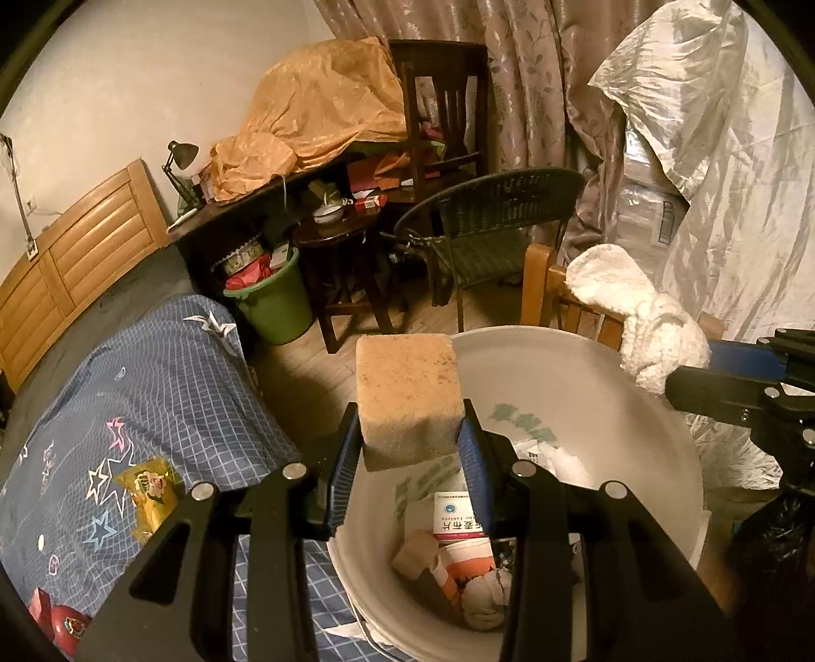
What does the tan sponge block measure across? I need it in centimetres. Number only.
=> 4
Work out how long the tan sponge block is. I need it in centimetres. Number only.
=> 5
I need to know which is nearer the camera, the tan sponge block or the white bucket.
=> tan sponge block
